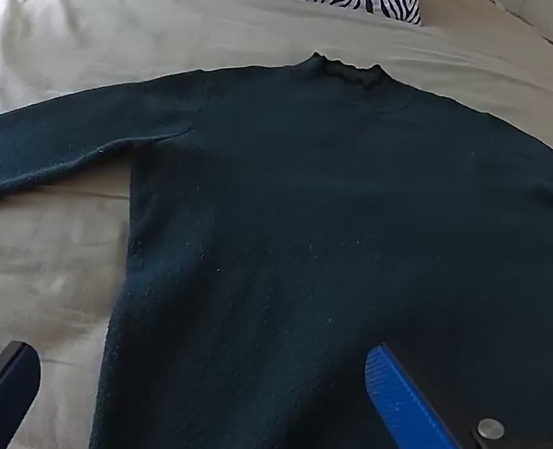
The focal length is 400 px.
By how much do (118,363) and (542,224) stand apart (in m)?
0.417

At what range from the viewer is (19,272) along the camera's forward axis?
22.3cm

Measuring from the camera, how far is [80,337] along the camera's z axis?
20.8cm

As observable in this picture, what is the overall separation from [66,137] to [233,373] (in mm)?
255

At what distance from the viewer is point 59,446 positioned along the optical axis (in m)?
0.161

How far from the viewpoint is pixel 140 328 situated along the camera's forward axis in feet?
0.699

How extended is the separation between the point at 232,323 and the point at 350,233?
4.67 inches

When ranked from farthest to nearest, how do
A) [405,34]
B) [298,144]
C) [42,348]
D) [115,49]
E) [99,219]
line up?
[405,34], [115,49], [298,144], [99,219], [42,348]

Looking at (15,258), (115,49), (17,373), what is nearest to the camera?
(17,373)

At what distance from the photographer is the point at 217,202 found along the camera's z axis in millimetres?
297

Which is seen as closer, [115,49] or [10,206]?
[10,206]

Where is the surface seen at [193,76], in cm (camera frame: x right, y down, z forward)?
(-8.8, -16.6, 41.4)

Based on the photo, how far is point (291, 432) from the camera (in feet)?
0.629

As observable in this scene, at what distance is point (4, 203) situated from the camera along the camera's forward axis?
0.256 metres

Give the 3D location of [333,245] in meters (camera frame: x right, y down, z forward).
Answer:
(0.042, 0.015, 0.288)

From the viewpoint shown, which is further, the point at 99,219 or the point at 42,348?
the point at 99,219

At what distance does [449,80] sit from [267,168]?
0.418 meters

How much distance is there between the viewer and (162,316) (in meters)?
0.223

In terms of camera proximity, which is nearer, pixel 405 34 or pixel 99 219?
pixel 99 219

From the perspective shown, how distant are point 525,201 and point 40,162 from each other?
48.5 cm

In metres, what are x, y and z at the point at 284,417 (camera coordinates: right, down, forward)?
(0.008, 0.103, 0.196)

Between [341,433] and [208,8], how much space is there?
661mm

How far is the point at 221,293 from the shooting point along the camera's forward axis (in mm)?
242
